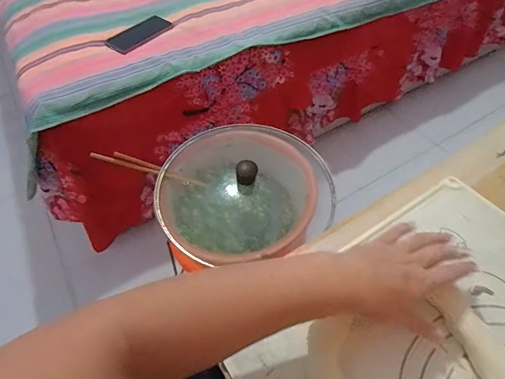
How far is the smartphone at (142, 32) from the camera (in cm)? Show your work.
Opposite edges: (111, 49), (167, 20)
True size parallel to the image plane ≈ 15.5 cm
Apparent size = √((167 − 111)² + (49 − 20)²) = 63 px
Focal length ≈ 390 px
Distance from the camera = focal length × true size / apparent size = 390 × 15.5 / 63 = 96.0 cm
